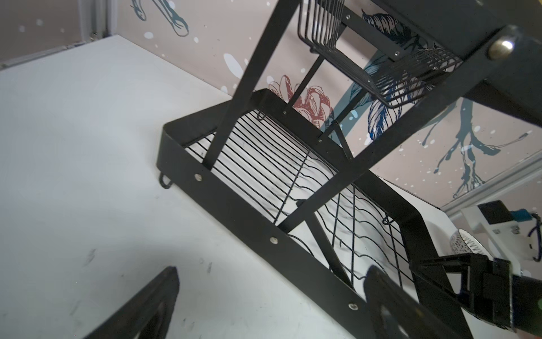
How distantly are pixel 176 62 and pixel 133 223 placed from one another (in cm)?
39.6

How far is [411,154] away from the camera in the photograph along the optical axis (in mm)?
621

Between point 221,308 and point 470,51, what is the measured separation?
247 mm

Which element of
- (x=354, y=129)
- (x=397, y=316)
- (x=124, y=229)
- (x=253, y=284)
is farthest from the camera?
(x=354, y=129)

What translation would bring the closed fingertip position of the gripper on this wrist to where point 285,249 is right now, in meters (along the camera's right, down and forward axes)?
(0.017, 0.030, 0.104)

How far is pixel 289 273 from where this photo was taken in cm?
21.5

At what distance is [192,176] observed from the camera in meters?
0.198

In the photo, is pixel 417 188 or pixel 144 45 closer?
pixel 144 45

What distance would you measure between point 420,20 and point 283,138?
1.133ft

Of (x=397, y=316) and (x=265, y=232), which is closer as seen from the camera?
(x=397, y=316)

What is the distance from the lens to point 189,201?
0.765ft

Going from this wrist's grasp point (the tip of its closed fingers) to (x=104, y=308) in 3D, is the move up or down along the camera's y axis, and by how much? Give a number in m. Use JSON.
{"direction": "down", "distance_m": 0.050}

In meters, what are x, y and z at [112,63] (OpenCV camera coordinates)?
(-0.267, -0.161, 0.323)

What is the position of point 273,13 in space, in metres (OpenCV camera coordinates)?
(0.002, -0.083, 0.112)

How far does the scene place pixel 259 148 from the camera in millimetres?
364

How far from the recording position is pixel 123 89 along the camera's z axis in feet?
0.975

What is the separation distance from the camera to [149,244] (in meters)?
0.184

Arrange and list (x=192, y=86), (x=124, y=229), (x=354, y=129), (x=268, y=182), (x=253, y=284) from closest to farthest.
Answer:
(x=124, y=229), (x=253, y=284), (x=268, y=182), (x=192, y=86), (x=354, y=129)

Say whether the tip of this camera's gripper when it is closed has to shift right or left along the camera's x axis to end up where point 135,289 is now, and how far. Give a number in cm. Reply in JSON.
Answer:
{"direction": "left", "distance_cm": 11.2}

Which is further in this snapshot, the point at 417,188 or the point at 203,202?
the point at 417,188

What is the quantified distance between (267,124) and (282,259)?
0.989 ft

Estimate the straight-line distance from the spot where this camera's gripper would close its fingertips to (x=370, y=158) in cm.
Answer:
10.0

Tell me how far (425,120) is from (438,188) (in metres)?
0.805

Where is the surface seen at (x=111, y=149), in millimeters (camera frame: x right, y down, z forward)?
(-188, -18, 226)

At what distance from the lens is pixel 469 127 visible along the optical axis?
562 millimetres

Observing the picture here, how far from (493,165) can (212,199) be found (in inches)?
36.26

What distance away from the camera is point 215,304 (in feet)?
0.592
